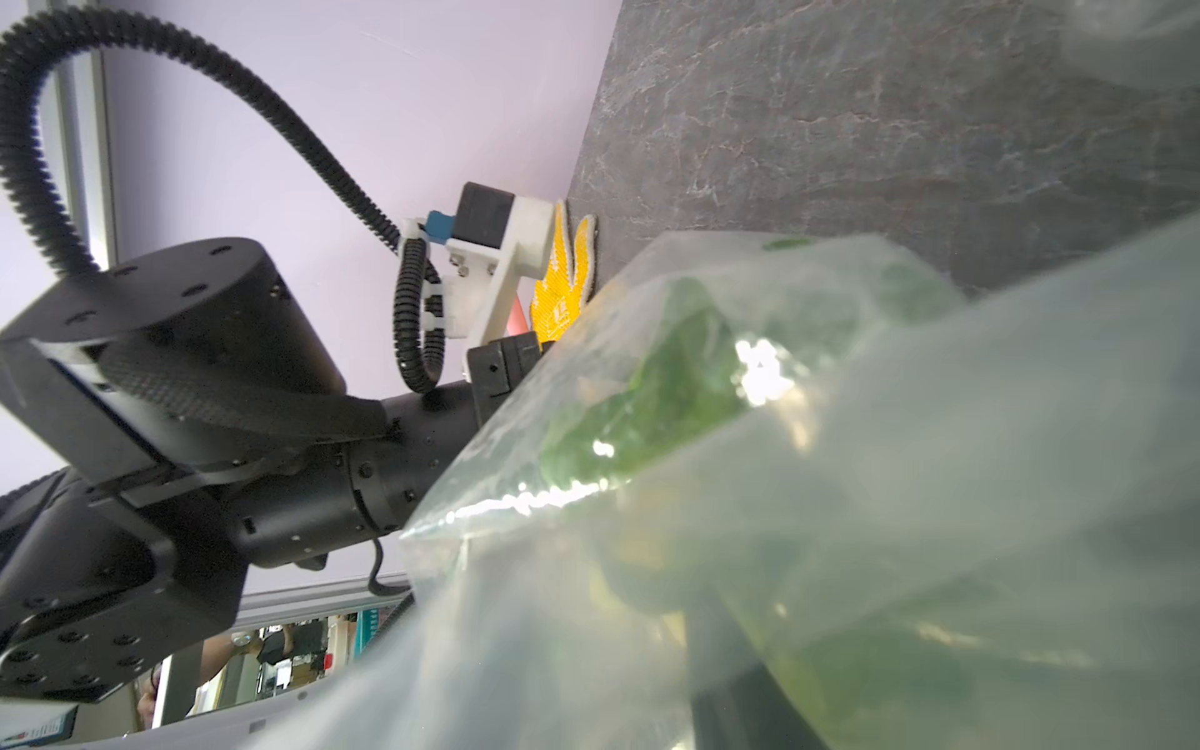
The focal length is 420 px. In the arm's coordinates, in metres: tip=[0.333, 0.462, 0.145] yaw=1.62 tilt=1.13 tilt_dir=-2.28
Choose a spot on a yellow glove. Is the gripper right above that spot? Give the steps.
Yellow glove: at (564, 290)
Where the gripper would land: (886, 545)
Gap right in the picture ≈ -0.265 m
Gap up in the picture ≈ 0.182 m
Picture right, in the arm's axes = (cos(yaw), sin(yaw)) = (cos(1.62), sin(1.62)) = (-0.049, 0.999)
Picture up, in the arm's axes = (-sin(yaw), cos(yaw)) = (-0.999, -0.049)
Move = gap right × picture right + gap up × picture up = -0.265 × (-0.049, 0.999) + 0.182 × (-0.999, -0.049) = (-0.169, -0.274) m
Goal = tip + move = (0.333, 0.462) + (-0.169, -0.274) = (0.164, 0.188) m
Length of the move = √((-0.169)² + (-0.274)²) = 0.322 m
Lined up (within 0.02 m)? 0.322 ≥ 0.02, so no
